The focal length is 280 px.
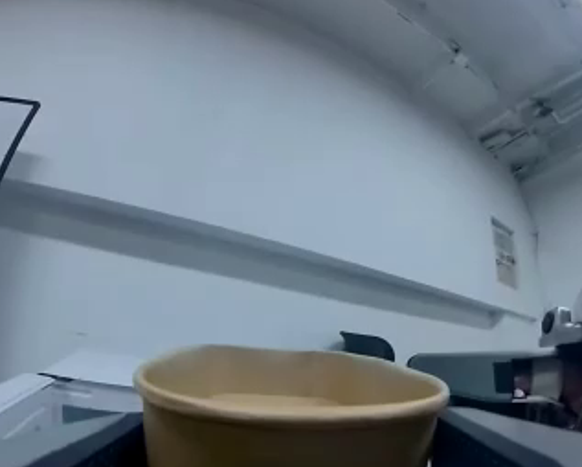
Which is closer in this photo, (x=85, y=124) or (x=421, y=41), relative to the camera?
(x=85, y=124)

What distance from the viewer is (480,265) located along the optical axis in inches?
70.44

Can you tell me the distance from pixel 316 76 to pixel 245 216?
1.078 meters

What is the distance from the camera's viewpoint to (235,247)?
4.058 ft

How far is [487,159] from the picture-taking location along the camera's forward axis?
7.729 feet

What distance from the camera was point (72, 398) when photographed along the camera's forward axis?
8.96 inches

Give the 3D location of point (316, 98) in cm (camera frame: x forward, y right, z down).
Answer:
(156.8, 14.6, -78.6)

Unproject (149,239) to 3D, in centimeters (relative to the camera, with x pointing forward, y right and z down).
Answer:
(109.4, -58.9, 1.4)

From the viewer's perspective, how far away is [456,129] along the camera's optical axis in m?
2.234

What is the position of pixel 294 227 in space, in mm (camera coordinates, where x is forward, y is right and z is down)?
(1232, 16, -30)

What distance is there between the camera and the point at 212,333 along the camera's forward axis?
1.074 metres

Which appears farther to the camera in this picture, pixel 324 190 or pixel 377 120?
pixel 377 120

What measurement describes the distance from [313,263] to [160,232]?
2.368 ft

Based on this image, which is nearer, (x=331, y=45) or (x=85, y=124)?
(x=85, y=124)

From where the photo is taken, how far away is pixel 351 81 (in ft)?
5.803

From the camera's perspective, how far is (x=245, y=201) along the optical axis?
3.855ft

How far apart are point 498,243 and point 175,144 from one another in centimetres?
240.5

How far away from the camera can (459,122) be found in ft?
7.552

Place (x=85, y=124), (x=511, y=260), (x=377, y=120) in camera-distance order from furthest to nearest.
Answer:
(x=511, y=260), (x=377, y=120), (x=85, y=124)

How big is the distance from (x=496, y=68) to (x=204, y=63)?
7.148ft

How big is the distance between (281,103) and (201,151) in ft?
1.791

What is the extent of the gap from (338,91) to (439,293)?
4.630 feet

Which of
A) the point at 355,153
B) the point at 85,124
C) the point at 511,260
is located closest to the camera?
the point at 85,124
